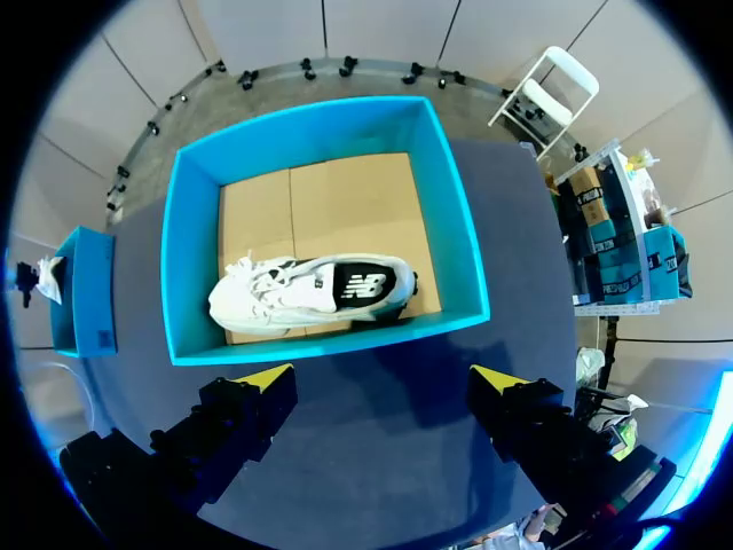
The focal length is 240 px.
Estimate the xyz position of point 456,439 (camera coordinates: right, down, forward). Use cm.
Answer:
(13.1, 28.1, 35.0)

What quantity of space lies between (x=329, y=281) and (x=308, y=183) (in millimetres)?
213

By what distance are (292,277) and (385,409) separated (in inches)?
9.77

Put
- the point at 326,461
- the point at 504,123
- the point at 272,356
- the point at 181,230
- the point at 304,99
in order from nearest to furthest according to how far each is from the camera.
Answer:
the point at 272,356
the point at 181,230
the point at 326,461
the point at 304,99
the point at 504,123

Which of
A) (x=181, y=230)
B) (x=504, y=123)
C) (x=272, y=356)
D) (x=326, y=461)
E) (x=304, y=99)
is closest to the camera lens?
(x=272, y=356)

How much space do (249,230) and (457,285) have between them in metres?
0.334

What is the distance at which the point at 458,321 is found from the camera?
0.228 meters

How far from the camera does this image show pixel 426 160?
1.025ft

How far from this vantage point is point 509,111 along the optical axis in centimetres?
139.0

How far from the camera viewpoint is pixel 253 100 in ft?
3.927

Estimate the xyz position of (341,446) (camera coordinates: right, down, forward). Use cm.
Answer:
(-6.9, 27.5, 33.2)

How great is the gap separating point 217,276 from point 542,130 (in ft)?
7.684

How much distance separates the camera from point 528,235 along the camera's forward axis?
0.404m

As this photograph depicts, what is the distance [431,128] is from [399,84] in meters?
1.628

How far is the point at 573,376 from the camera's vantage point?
1.262 feet

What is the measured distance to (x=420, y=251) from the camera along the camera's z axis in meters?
0.376

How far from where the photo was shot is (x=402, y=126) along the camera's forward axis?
315 millimetres

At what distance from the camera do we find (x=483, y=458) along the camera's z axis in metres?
0.348

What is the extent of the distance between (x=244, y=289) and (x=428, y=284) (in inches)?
10.43

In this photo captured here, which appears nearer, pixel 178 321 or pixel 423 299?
pixel 178 321

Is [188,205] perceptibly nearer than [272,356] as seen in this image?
No

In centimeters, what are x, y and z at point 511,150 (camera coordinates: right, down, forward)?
(28.6, -29.2, 42.5)
